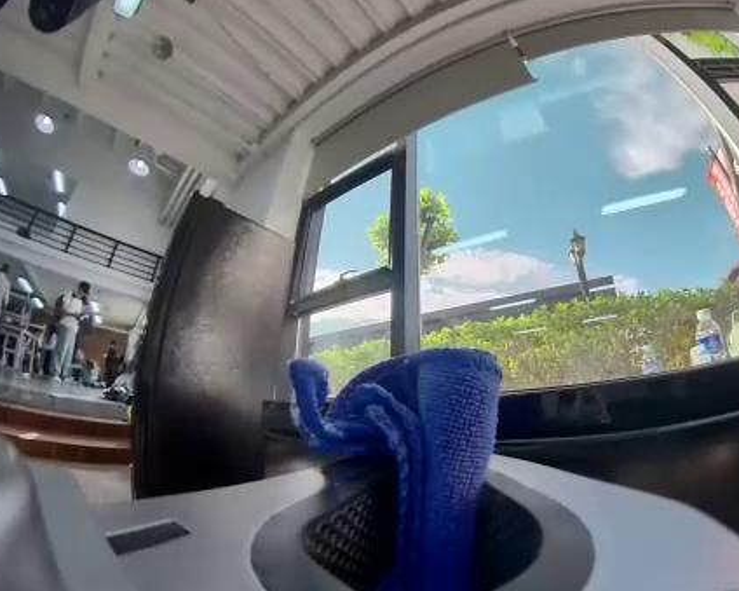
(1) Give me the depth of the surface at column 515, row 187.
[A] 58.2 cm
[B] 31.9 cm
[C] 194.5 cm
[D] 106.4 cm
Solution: D
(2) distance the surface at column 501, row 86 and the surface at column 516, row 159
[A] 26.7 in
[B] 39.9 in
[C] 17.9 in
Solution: C
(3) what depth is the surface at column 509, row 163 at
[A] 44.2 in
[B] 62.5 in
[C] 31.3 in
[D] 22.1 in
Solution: A
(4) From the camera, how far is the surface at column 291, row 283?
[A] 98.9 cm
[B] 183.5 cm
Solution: B
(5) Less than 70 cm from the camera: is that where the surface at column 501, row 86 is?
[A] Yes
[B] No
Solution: B
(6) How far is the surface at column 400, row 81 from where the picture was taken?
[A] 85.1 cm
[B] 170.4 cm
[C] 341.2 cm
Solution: B
